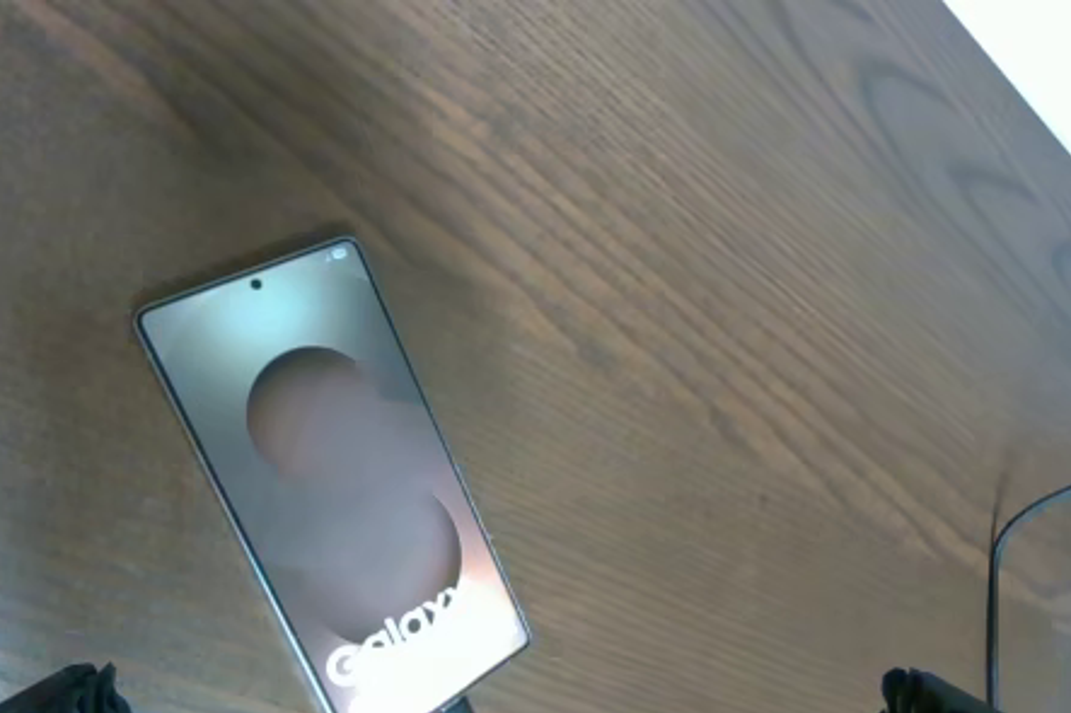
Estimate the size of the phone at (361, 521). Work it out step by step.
Physical span: about 16.1 cm
Opposite edges: (240, 274), (449, 699)
Span in pixels = sqrt((449 - 240)^2 + (699 - 274)^2) = 474 px
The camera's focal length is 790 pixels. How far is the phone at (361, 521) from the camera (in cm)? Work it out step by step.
Distance from the camera = focal length * physical span / span in pixels = 790 * 16.1 / 474 = 26.8 cm
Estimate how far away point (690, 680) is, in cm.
35.3
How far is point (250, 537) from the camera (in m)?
0.25
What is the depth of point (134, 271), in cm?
24.0
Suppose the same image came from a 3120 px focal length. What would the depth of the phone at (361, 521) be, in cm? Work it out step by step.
Distance from the camera = focal length * physical span / span in pixels = 3120 * 16.1 / 474 = 106.0 cm
